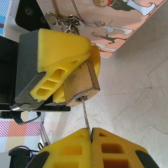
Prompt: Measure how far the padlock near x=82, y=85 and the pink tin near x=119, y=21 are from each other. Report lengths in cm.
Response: approximately 6.2 centimeters

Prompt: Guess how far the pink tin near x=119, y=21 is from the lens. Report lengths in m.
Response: approximately 0.110 meters

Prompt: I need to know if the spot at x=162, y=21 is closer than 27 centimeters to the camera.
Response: yep

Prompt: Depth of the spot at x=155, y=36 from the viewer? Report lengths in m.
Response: approximately 0.170 meters

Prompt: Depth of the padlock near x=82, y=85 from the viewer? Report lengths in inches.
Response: approximately 3.7 inches

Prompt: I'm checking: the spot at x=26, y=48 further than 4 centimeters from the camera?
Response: yep

